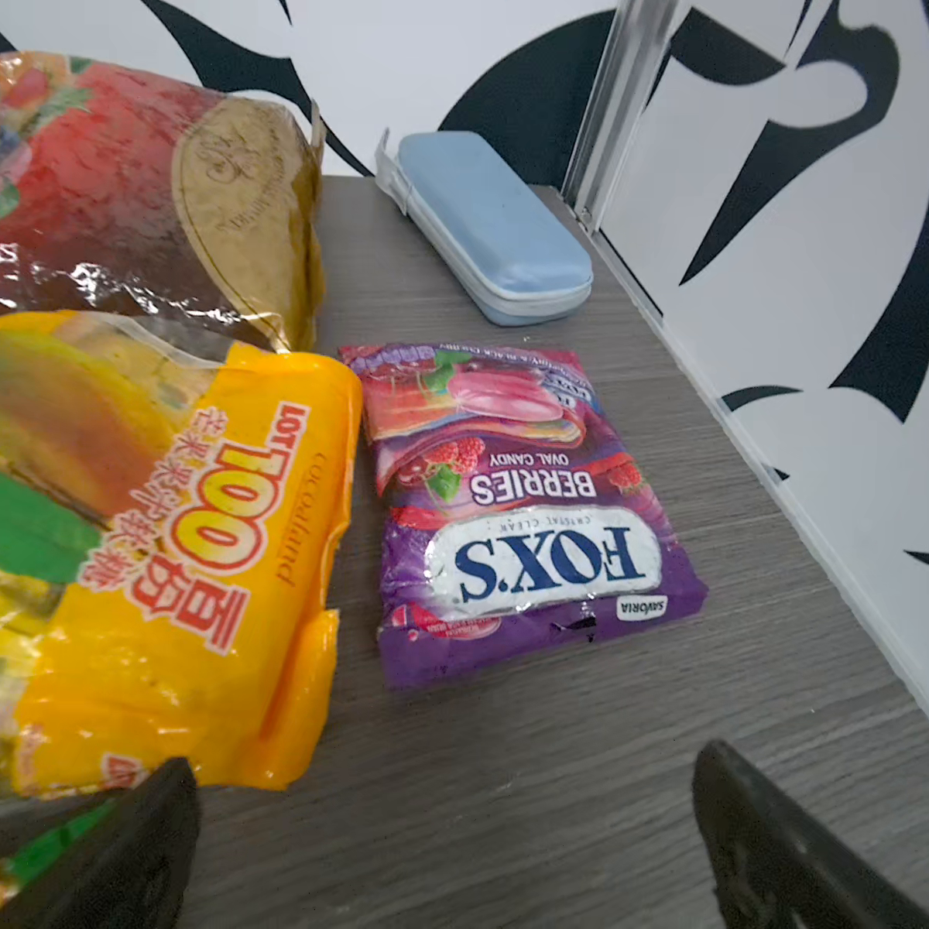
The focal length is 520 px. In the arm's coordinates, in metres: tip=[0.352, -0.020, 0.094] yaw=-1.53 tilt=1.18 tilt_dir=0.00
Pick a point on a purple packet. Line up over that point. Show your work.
Purple packet: pixel (526, 513)
Spot straight below the gripper: (412, 837)
Gap right in the picture ~ 0.036 m
Gap up in the picture ~ 0.093 m
Picture right, in the arm's axes = (cos(yaw), sin(yaw)) = (cos(-1.53), sin(-1.53)) = (0.041, -0.999)
Picture up, in the arm's axes = (-sin(yaw), cos(yaw)) = (0.999, 0.041)
Move = gap right * picture right + gap up * picture up = 0.036 * (0.041, -0.999) + 0.093 * (0.999, 0.041) = (0.094, -0.032) m
Target = tip + move = (0.352, -0.020) + (0.094, -0.032) = (0.446, -0.052) m
Distance to move = sqrt(0.094**2 + (-0.032)**2) = 0.099 m
Lined up before the move (within 0.02 m)? 0.099 >= 0.02, so no
